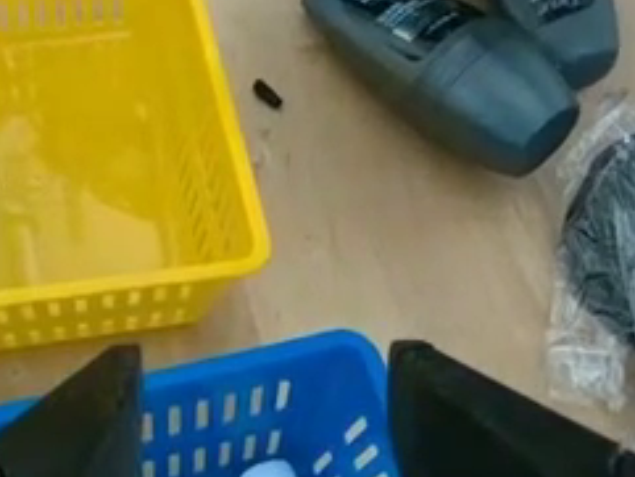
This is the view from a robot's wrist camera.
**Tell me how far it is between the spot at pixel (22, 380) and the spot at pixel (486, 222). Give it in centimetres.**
About 16.5 cm, straight-line.

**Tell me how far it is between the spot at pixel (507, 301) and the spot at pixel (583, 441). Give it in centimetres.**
About 21.6 cm, straight-line.

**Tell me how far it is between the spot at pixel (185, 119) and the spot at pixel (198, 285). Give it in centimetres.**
About 6.8 cm, straight-line.

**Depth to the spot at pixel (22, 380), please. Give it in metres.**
About 0.247 m from the camera.

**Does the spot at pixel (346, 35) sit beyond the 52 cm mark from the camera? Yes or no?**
No.

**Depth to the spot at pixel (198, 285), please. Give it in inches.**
Approximately 8.9 in.

